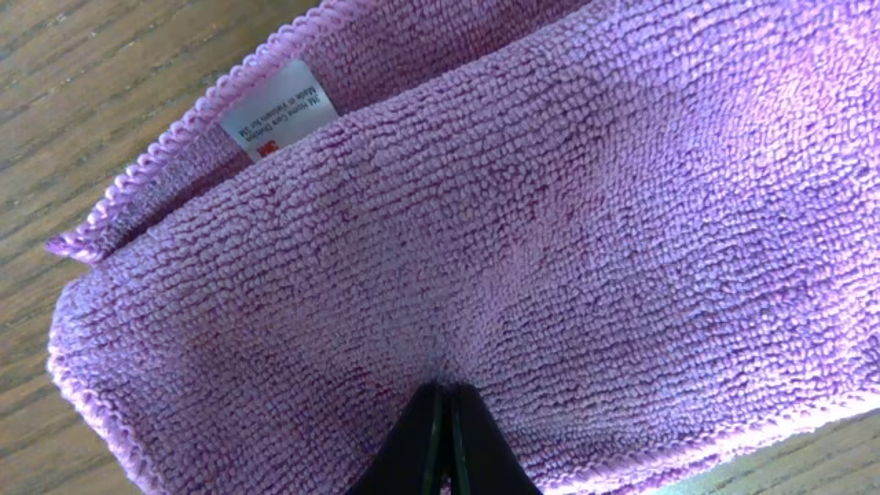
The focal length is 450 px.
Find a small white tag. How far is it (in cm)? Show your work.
Pixel: (285, 109)
Opposite edges: (237, 142), (320, 85)
Size in the image = sqrt((320 - 237)^2 + (142 - 85)^2) = 101 px
True size ≈ 2.0 cm
Depth = focal length * true size / size in the image = 450 * 2.0 / 101 = 8.9 cm
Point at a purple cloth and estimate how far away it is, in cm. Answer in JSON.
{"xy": [567, 231], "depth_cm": 8.7}
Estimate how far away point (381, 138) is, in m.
0.081
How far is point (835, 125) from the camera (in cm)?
8.4
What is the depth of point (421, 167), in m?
0.081
